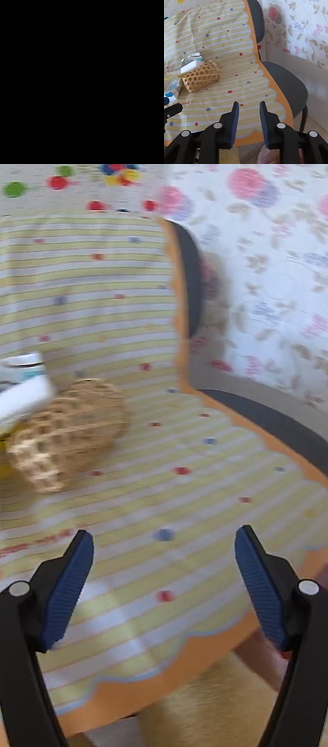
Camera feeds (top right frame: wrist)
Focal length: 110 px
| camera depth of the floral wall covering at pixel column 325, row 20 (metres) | 0.341 |
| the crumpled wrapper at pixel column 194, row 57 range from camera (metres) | 0.450 |
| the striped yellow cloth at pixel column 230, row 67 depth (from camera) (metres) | 0.526 |
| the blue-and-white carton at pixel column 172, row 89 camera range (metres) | 0.352 |
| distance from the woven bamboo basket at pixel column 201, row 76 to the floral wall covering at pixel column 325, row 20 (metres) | 0.601 |
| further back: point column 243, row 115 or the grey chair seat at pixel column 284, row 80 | grey chair seat at pixel column 284, row 80 |
